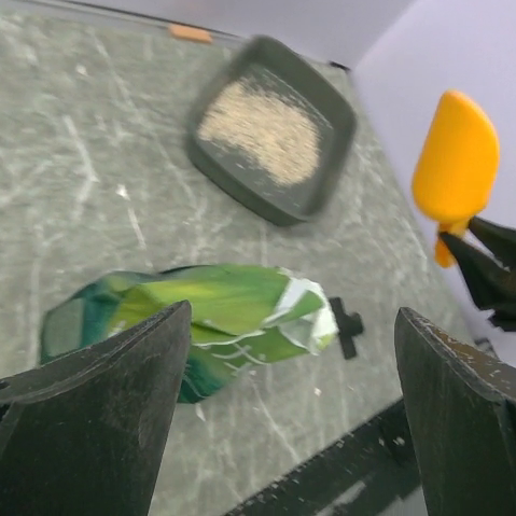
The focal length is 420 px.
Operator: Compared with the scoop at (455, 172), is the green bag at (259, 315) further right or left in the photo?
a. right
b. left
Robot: b. left
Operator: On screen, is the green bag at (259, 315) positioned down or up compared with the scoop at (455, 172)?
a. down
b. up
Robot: a. down
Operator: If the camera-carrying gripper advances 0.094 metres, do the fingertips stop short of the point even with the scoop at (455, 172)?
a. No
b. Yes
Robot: b. Yes
